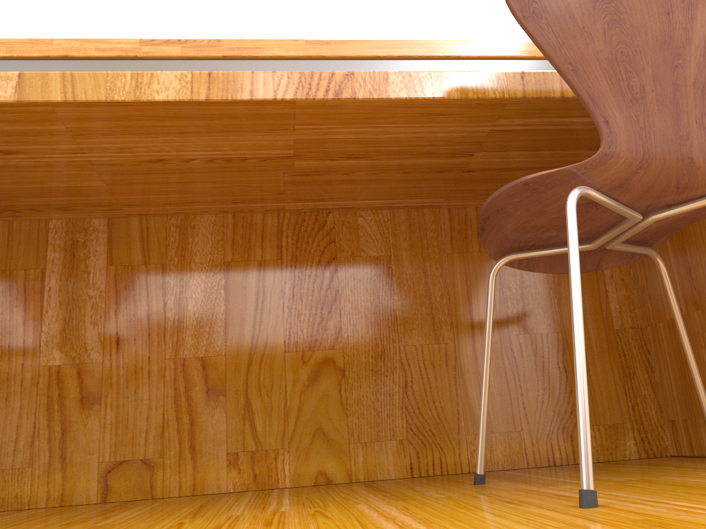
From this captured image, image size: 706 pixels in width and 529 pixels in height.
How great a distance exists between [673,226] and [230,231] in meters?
0.83

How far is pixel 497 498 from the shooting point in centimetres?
73

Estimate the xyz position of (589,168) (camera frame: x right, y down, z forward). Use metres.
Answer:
(0.29, -0.12, 0.75)

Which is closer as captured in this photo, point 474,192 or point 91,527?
point 91,527

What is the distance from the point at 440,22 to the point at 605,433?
4070 mm

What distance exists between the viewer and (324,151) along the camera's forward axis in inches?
41.2

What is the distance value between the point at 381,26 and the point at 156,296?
405 cm

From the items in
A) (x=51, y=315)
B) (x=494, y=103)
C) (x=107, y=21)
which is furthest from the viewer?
(x=107, y=21)

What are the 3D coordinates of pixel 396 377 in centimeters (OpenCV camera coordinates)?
(9, 23, 124)

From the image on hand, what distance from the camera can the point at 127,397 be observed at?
117 centimetres

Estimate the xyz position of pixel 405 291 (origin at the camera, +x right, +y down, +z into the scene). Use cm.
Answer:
(11, 6, 129)

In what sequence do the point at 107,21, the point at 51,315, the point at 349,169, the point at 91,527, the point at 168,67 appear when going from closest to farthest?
1. the point at 91,527
2. the point at 349,169
3. the point at 51,315
4. the point at 168,67
5. the point at 107,21

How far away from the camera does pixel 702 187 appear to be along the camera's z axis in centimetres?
79

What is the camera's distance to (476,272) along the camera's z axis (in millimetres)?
1320

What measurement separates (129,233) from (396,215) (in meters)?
0.57

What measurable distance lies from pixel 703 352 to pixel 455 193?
556 millimetres

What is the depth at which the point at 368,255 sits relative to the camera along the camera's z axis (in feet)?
4.28

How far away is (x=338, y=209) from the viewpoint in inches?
51.9

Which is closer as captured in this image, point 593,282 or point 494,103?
point 494,103

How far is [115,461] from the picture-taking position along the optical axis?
3.74 ft

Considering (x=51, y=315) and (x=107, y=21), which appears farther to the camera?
(x=107, y=21)

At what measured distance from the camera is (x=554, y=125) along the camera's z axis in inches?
40.0

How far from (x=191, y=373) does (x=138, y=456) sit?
18 cm
